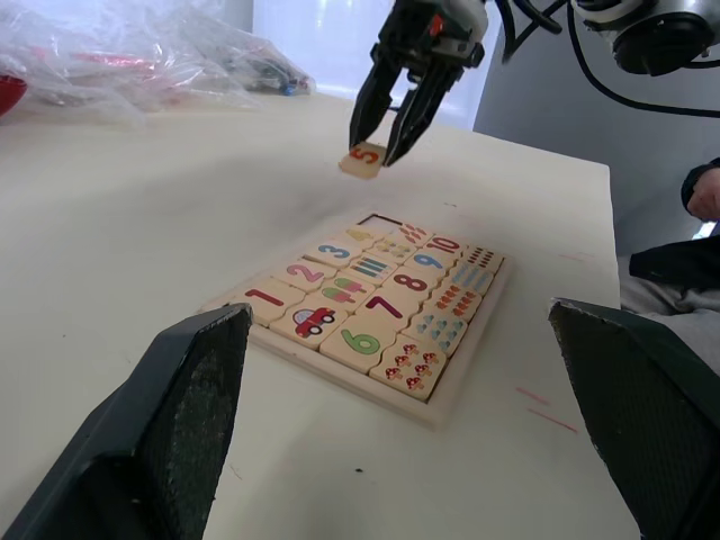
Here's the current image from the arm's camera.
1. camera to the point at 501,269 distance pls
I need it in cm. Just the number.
32.4
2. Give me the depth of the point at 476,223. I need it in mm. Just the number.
404
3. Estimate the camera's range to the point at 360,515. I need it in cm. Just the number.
14.3
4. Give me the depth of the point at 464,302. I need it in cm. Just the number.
27.0
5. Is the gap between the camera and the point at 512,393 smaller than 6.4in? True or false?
false
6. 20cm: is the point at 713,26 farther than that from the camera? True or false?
true
